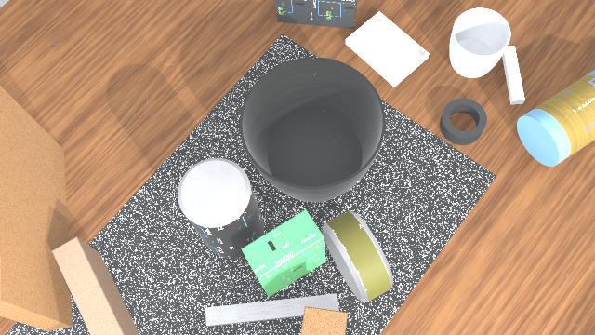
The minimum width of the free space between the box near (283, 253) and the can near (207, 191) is 18 mm.
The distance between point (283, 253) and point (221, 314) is 118 mm.
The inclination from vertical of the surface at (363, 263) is 67°.
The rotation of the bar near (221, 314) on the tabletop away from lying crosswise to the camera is 6°.
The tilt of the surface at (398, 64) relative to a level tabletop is 0°.
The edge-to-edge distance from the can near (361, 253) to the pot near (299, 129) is 21 mm.
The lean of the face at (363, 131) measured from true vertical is 15°.
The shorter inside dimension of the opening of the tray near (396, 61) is 50 mm.
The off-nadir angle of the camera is 22°.
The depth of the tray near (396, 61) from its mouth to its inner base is 8 mm.
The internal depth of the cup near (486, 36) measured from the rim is 51 mm.
